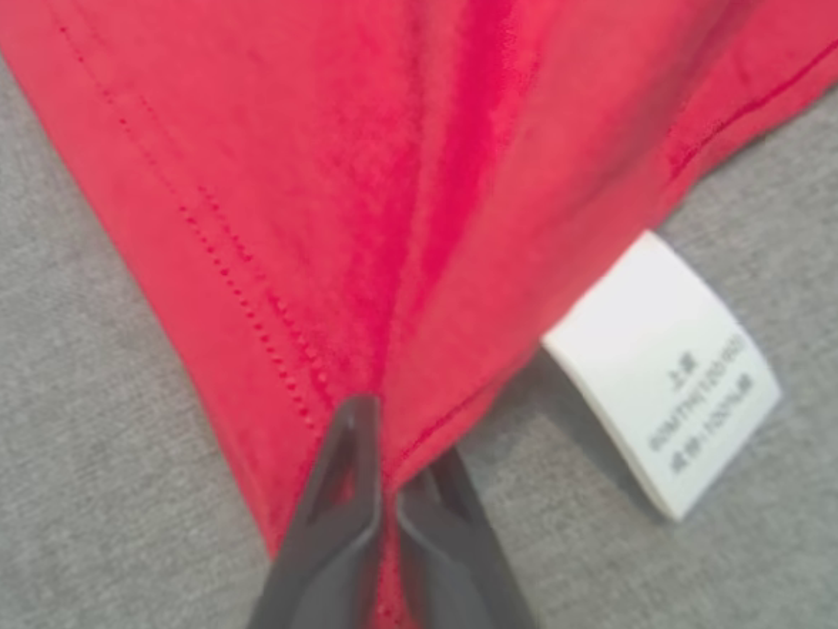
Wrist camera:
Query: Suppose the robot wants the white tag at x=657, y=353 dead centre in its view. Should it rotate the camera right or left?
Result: Right.
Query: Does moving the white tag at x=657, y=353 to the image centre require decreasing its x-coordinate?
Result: Yes.
